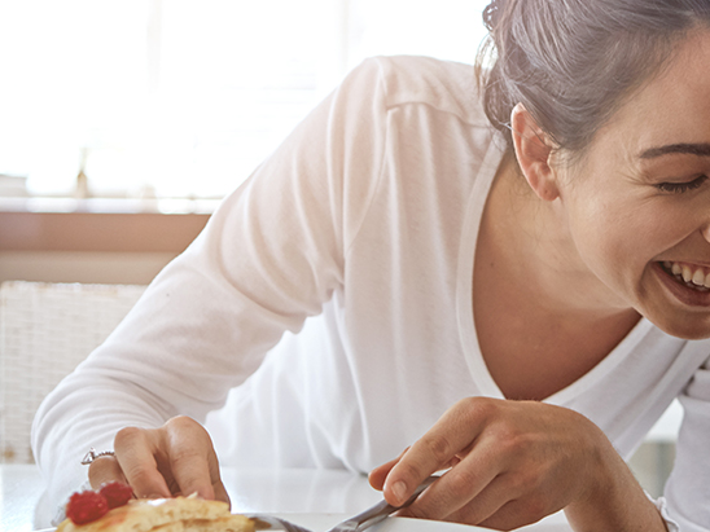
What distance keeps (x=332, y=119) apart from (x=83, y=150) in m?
2.89

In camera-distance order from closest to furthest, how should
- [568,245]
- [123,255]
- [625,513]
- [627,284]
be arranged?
[625,513]
[627,284]
[568,245]
[123,255]

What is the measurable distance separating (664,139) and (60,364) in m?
0.85

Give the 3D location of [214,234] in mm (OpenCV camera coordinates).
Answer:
(-130, -29, 1131)

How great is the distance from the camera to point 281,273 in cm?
113

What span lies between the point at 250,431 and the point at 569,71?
66 centimetres

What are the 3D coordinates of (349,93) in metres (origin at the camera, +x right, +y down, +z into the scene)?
(-0.01, -0.17, 1.18)

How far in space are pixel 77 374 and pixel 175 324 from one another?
10 cm

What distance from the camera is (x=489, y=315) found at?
122 centimetres

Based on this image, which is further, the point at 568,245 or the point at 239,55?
the point at 239,55

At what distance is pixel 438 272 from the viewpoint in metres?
1.20

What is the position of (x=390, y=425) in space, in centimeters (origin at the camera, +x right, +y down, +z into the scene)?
(4, 16, 125)

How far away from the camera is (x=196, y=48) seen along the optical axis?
440cm

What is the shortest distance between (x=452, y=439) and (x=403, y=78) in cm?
52

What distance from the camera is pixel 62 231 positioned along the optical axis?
7.79 feet

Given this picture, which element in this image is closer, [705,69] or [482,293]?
[705,69]

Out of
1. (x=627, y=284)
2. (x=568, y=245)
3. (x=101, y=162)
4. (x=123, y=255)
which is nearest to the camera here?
(x=627, y=284)

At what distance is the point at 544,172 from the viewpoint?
106 centimetres

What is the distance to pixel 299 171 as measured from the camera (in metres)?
1.15

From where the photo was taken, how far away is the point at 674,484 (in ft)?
3.64

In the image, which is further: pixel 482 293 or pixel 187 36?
pixel 187 36

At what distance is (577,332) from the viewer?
1216 mm

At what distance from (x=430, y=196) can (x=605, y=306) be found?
202 millimetres
